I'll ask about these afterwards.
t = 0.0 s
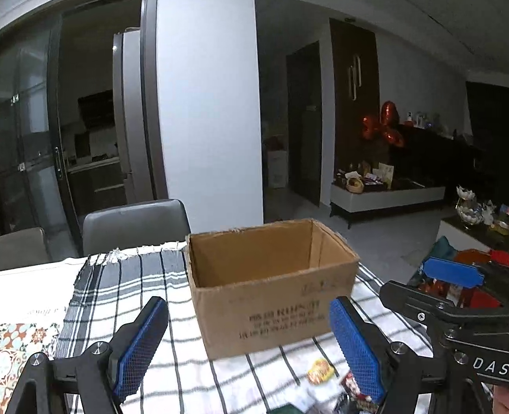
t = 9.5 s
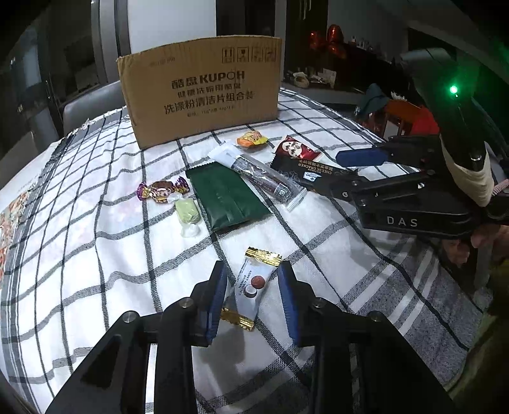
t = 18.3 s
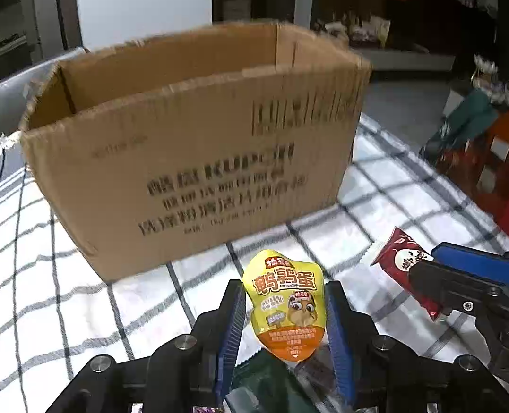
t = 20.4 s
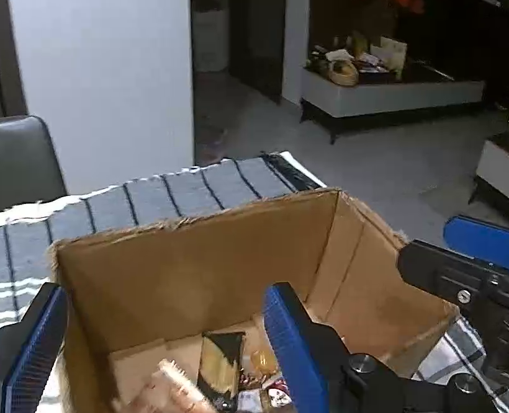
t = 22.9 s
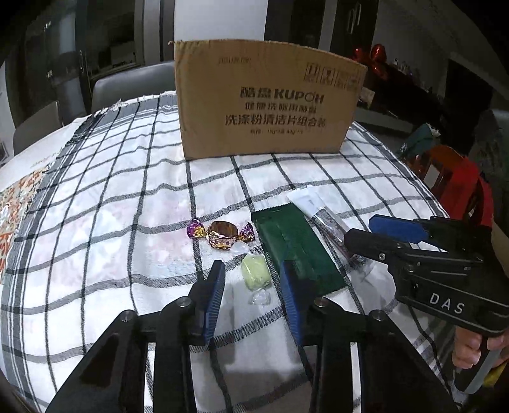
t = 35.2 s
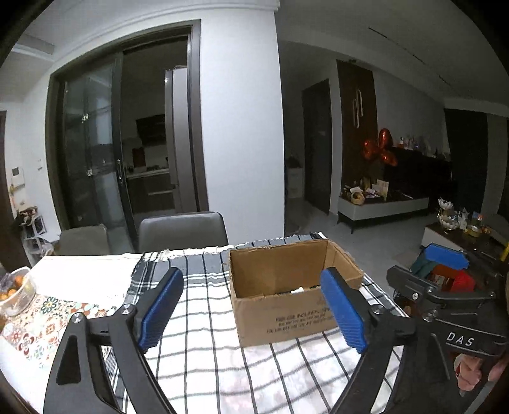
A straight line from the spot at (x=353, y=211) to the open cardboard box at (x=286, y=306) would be 2.24 metres long.
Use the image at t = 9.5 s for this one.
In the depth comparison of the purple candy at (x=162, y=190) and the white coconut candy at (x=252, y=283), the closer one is the white coconut candy.
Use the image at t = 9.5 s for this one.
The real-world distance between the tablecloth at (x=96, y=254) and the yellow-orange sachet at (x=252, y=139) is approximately 0.22 metres.
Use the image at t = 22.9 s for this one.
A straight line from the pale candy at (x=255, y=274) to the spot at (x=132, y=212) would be 0.14 metres long.
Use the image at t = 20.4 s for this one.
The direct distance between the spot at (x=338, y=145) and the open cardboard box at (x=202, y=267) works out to 2.21 metres.
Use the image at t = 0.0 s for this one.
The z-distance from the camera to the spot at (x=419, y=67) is 2.42 metres.
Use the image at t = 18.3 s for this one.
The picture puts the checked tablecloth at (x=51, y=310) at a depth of 0.20 metres.
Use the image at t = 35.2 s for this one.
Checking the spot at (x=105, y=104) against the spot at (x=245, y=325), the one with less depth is the spot at (x=245, y=325).
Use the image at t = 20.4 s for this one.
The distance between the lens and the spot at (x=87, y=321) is 0.28 metres.
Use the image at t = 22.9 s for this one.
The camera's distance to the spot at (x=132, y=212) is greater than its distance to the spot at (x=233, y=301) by 0.04 metres.
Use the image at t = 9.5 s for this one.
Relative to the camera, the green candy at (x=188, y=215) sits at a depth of 0.16 metres.
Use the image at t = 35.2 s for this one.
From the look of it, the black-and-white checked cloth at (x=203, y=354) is 0.31 metres from the camera.
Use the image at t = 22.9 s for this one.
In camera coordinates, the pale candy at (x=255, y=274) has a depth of 0.14 metres.
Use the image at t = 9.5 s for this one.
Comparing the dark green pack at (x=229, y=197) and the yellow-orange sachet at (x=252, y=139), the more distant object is the yellow-orange sachet.
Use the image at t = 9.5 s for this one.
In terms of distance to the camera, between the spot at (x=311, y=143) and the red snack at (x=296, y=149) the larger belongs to the spot at (x=311, y=143).
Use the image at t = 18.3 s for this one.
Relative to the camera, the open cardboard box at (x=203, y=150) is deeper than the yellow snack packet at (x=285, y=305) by 0.06 metres.
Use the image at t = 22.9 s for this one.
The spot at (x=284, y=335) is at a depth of 0.12 metres.
